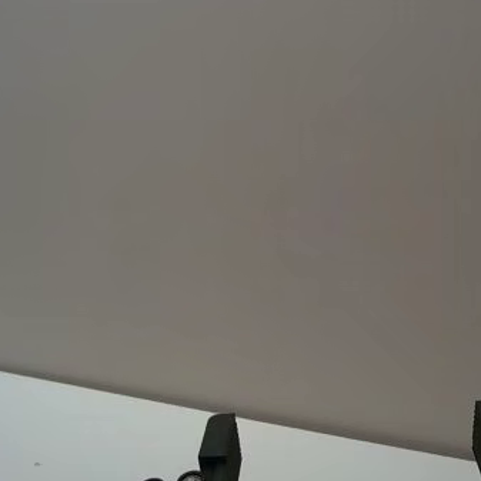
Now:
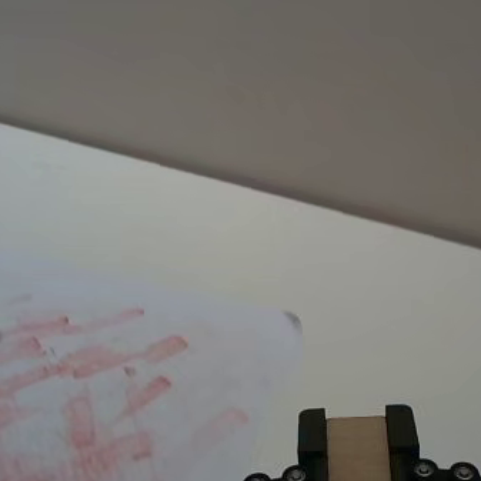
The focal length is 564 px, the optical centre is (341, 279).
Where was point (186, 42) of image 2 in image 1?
[204, 309]
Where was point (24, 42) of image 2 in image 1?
[75, 315]
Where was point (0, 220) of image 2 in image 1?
[48, 468]
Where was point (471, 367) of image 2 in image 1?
out of view
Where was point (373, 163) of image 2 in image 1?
[359, 392]
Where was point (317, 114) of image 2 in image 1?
[310, 357]
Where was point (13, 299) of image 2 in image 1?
out of view
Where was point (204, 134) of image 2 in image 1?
[219, 378]
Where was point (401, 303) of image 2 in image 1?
out of view
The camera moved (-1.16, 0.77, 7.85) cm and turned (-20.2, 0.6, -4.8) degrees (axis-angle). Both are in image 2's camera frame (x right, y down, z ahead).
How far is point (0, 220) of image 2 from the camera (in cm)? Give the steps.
In image 1: (48, 468)
Lens distortion: small
With the camera's turn undone = (48, 468) rotated by (20.2, -0.6, 4.8) degrees = (48, 239)
Disparity in x = 48 - 0 = 48 px
Pixels from centre = 48 - 341 = -293 px
Depth = (focal length * move right - pixels from centre * move ahead) / disparity = (564 * (-1.16) - (-293) * 7.85) / 48 = (-654.24 - (-2300.05)) / 48 = 1645.81 / 48 = 34.3 cm
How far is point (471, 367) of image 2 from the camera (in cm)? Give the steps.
In image 1: out of view, so can't triangulate
Depth by eye ~ 29.9 cm
